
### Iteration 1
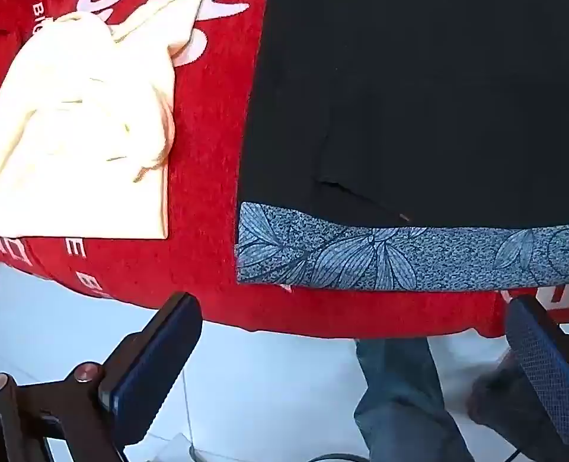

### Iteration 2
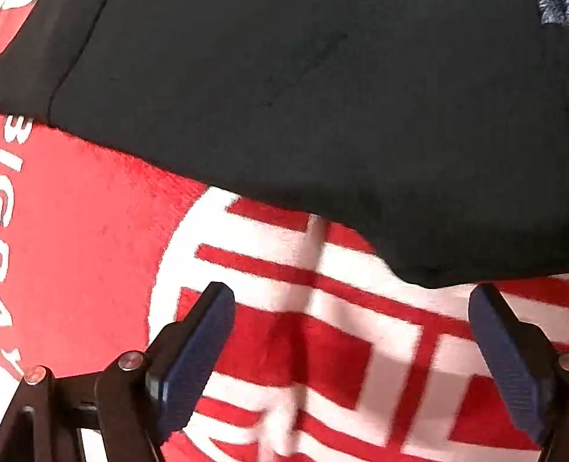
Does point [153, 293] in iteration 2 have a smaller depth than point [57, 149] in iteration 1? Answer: Yes.
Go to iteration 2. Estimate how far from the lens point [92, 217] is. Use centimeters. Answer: ~18.5 centimetres.
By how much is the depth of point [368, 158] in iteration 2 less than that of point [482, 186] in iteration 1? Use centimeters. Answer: 12.3 centimetres.
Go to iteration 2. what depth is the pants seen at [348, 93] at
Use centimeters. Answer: ~15.4 centimetres.
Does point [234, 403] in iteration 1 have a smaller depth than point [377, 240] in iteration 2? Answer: No.
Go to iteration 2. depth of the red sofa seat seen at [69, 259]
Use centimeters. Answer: ~18.8 centimetres.
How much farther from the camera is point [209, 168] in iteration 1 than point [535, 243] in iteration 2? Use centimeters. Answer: 22.4 centimetres.
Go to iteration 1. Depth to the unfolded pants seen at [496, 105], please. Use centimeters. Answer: ~27.4 centimetres.
